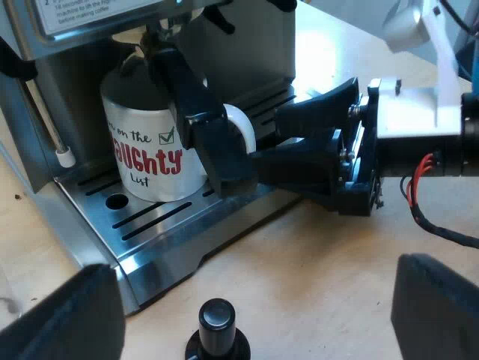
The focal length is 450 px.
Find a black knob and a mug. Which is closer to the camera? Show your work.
Black knob: pixel (218, 340), depth ≈ 30.6 cm
Mug: pixel (162, 172), depth ≈ 36.0 cm
Depths: 30.6 < 36.0
Answer: black knob
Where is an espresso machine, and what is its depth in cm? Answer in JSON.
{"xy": [60, 49], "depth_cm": 22.9}
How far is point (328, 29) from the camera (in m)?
0.76
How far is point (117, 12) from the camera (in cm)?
23.6
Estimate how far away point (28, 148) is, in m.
0.38
